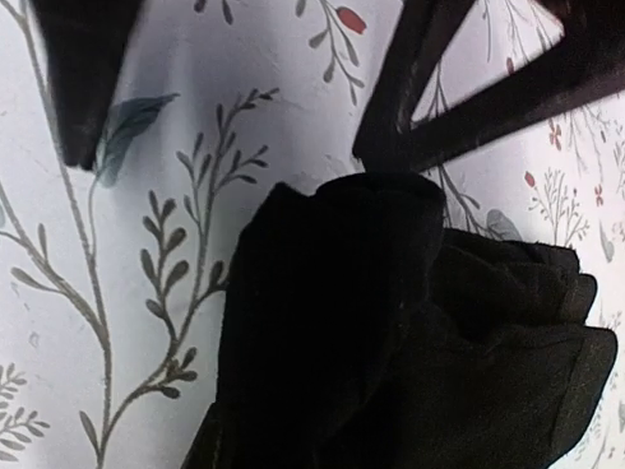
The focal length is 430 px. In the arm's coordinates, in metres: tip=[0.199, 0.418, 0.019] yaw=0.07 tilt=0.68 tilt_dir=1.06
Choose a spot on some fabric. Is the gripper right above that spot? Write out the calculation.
Fabric: pixel (434, 367)
Where the gripper would land: (268, 417)
Offset right in the image ≈ 0.054 m
Offset up in the image ≈ 0.002 m
Image right, in the arm's axes = (cos(yaw), sin(yaw)) = (cos(0.07), sin(0.07)) = (0.998, 0.070)
Image up, in the arm's axes = (-sin(yaw), cos(yaw)) = (-0.070, 0.998)
Move = offset right * image right + offset up * image up = 0.054 * (0.998, 0.070) + 0.002 * (-0.070, 0.998) = (0.054, 0.006) m
New position = tip + move = (0.199, 0.418) + (0.054, 0.006) = (0.253, 0.424) m
Distance to move = sqrt(0.054^2 + 0.006^2) = 0.054 m
Lined up (within 0.02 m)? 0.054 >= 0.02, so no
